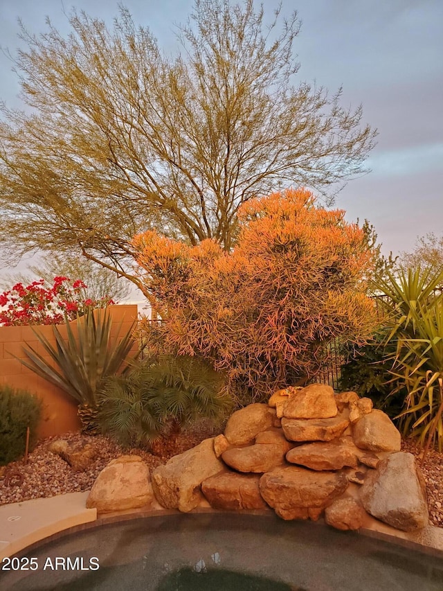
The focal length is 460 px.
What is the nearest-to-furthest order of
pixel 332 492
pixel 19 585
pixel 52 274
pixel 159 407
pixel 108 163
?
pixel 19 585 < pixel 332 492 < pixel 159 407 < pixel 108 163 < pixel 52 274

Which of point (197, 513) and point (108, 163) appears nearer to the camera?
point (197, 513)

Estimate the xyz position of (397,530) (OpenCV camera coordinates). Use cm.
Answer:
(153, 204, 405)

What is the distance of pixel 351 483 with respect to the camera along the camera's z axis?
452cm

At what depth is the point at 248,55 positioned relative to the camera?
10648 mm

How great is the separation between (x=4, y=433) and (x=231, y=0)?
10.1 m

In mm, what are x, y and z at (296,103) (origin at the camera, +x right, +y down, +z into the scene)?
(1796, -4584, 11109)

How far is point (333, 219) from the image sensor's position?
5.50m

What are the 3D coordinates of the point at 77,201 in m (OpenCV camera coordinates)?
(-3.15, -2.04, 10.16)

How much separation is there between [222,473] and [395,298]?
3.07m

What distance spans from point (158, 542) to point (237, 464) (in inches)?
42.0

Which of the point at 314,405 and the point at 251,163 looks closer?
the point at 314,405

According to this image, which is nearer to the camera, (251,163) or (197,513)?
(197,513)

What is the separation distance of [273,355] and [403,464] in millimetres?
1794

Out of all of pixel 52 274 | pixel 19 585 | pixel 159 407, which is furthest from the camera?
pixel 52 274

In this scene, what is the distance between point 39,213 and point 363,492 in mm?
8558

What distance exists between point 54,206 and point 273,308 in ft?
21.6

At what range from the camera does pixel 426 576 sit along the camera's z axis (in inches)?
138

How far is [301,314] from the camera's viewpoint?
509 cm

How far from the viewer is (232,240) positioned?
1158 centimetres

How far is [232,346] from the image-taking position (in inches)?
211

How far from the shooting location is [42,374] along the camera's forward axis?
6508 mm

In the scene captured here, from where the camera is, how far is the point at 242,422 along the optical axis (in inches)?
203
